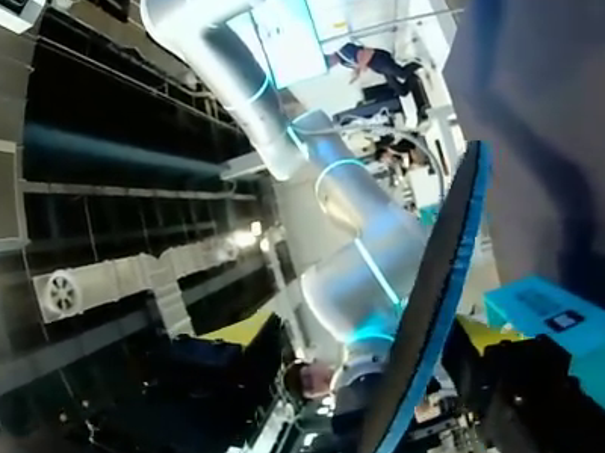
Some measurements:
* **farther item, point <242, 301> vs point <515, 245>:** point <242, 301>
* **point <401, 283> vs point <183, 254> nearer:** point <401, 283>
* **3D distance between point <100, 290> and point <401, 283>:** 14 ft
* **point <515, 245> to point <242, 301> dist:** 22 ft
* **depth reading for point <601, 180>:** 1 ft
